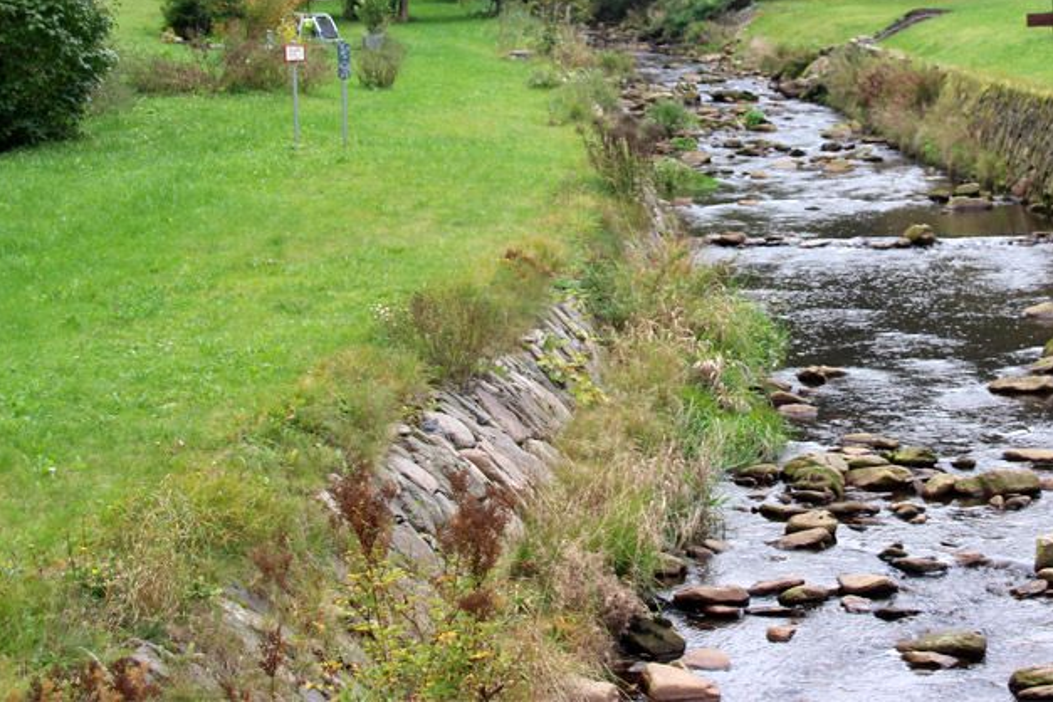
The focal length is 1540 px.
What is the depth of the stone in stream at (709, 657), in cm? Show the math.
Edge pixels: (681, 660), (731, 660)
True span ≈ 31.9 cm
Span in pixels = 731 - 681 = 50 px
Depth = focal length × true span / span in pixels = 1540 × 31.9 / 50 = 982.5 cm
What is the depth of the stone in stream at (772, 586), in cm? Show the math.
Edge pixels: (748, 591), (804, 582)
True span ≈ 40.6 cm
Span in pixels = √((804 - 748)² + (591 - 582)²) = 57 px
Depth = focal length × true span / span in pixels = 1540 × 40.6 / 57 = 1096.9 cm
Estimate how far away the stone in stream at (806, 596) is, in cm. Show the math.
Edge pixels: (778, 595), (834, 595)
True span ≈ 39.0 cm
Span in pixels = 834 - 778 = 56 px
Depth = focal length × true span / span in pixels = 1540 × 39.0 / 56 = 1072.5 cm
